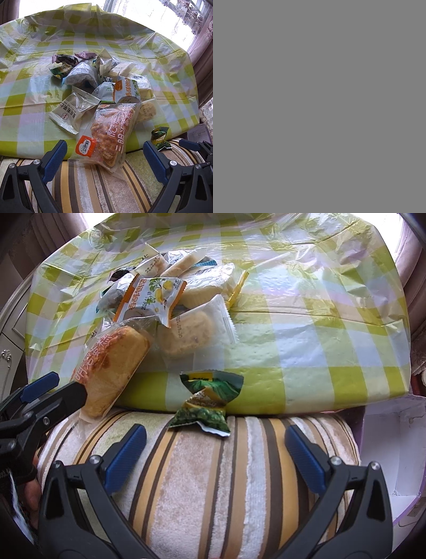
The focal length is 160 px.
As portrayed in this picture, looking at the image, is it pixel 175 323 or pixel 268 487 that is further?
pixel 175 323

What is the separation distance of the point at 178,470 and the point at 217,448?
0.098 feet

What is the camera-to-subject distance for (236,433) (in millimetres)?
118

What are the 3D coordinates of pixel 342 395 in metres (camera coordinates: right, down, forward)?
(0.134, 0.018, 0.134)

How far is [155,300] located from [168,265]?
4.61 inches

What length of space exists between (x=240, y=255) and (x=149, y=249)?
0.17m

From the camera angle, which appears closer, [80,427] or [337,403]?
[80,427]

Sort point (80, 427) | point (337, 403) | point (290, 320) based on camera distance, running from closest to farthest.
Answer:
point (80, 427)
point (337, 403)
point (290, 320)

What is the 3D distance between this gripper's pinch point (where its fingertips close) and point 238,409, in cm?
2.7

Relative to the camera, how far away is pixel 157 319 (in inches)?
5.24

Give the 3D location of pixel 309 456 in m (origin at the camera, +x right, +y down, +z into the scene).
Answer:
(0.052, 0.043, 0.072)

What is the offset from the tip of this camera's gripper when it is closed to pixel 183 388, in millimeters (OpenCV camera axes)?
(-32, -27, 25)

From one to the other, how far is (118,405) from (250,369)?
5.93 inches

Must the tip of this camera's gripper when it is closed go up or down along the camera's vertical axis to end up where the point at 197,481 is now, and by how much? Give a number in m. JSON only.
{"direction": "down", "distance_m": 0.025}

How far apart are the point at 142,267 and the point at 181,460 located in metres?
0.23

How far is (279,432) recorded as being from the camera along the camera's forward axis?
11.7 cm

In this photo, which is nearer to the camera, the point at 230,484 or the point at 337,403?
the point at 230,484

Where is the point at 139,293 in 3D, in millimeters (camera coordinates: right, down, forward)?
(-73, -82, 130)

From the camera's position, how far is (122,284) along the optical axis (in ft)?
0.58

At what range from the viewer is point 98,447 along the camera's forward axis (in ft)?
0.33

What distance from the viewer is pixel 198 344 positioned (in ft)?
0.46

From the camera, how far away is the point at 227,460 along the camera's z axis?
0.314 ft

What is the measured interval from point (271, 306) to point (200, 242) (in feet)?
0.94

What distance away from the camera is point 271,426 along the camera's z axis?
12.5 cm

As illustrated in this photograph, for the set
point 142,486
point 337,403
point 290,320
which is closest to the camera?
point 142,486

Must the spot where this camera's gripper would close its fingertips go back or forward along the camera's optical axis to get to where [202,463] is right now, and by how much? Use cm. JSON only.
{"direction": "back", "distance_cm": 3.5}

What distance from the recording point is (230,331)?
136mm
